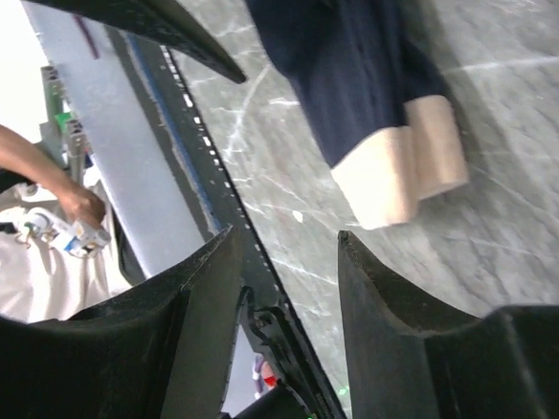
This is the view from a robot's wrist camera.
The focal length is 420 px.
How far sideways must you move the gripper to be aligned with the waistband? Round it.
Looks like 0.04 metres right.

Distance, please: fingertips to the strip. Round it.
It's 0.08 metres.

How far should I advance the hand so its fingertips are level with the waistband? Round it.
Approximately 0.02 metres.

